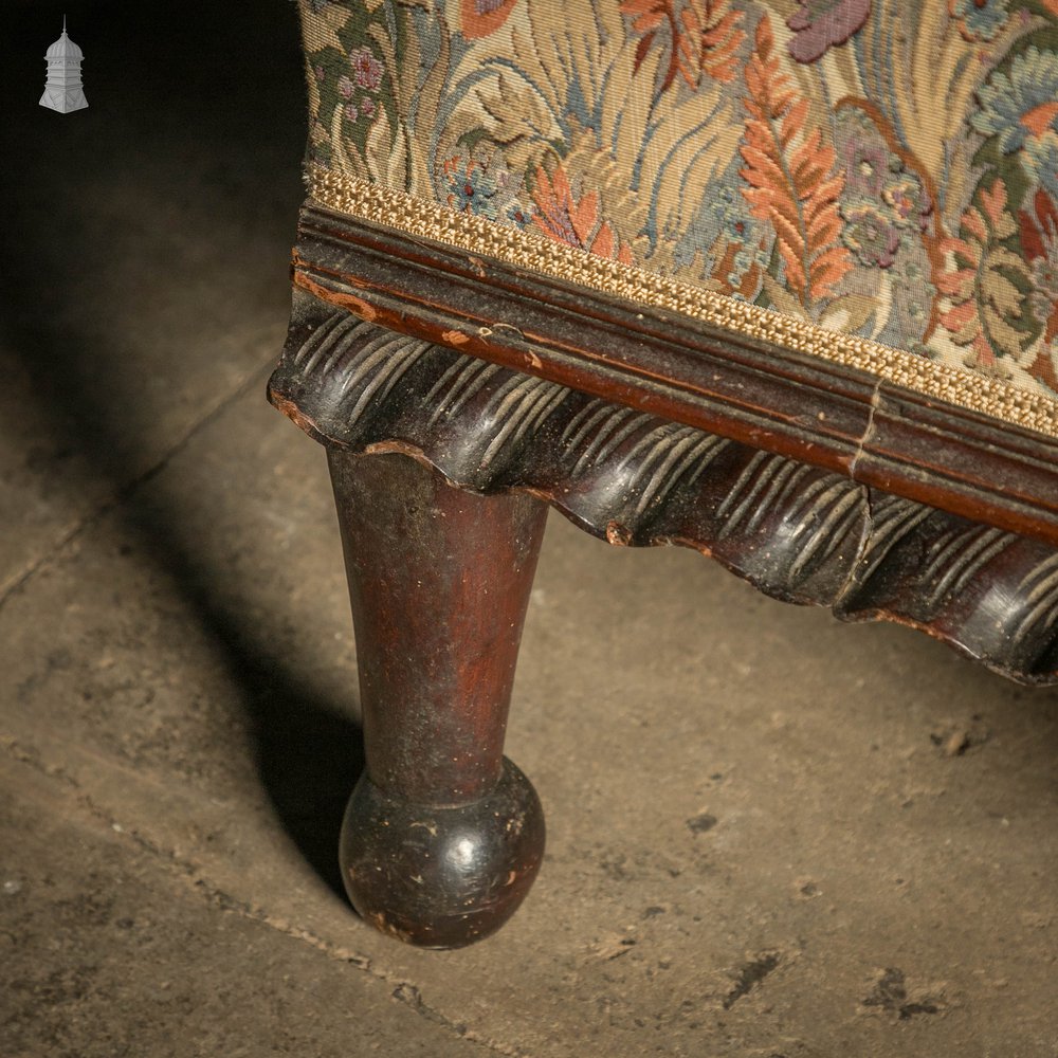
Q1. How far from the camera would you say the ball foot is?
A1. 79.7 centimeters

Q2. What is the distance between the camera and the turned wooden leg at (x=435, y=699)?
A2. 76.3 centimeters

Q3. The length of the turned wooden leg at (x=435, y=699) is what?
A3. 16.1 centimeters

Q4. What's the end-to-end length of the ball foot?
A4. 7.2 centimeters

